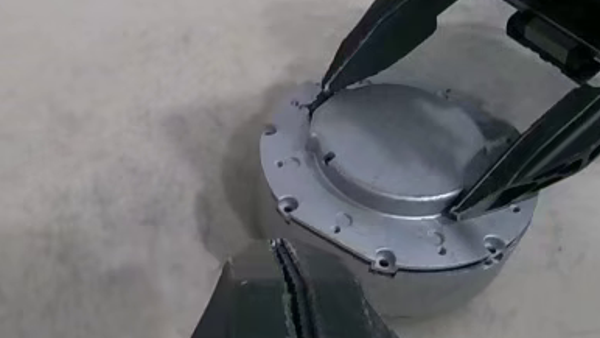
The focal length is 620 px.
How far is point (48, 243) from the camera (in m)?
0.218
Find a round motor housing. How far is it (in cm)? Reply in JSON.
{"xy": [366, 173], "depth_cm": 19.5}
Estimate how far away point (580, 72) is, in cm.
20.9
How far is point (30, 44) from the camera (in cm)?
29.3
